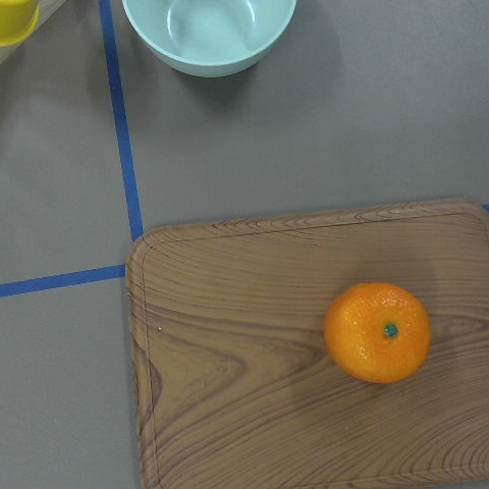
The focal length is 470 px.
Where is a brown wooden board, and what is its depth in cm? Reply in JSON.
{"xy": [246, 402], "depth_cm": 34.9}
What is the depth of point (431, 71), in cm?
42.0
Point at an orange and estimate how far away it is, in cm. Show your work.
Location: (377, 328)
Edges: (324, 332), (430, 332)
Size in the image = 430 − 324 = 106 px
True size ≈ 7.0 cm
Depth = focal length × true size / size in the image = 470 × 7.0 / 106 = 31.0 cm
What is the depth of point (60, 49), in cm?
41.1
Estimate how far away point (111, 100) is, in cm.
40.4
